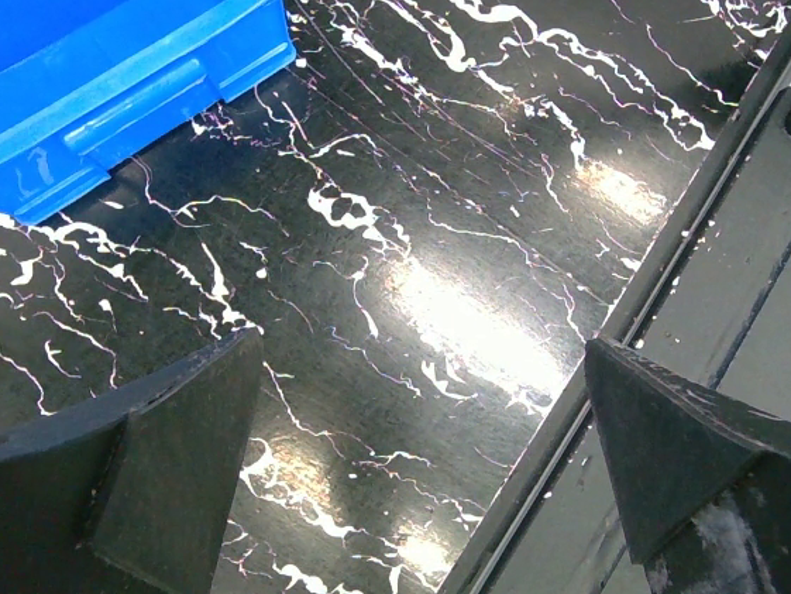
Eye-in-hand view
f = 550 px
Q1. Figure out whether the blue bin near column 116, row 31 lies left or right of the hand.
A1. Left.

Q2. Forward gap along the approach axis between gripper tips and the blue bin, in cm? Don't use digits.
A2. Twenty-four centimetres.

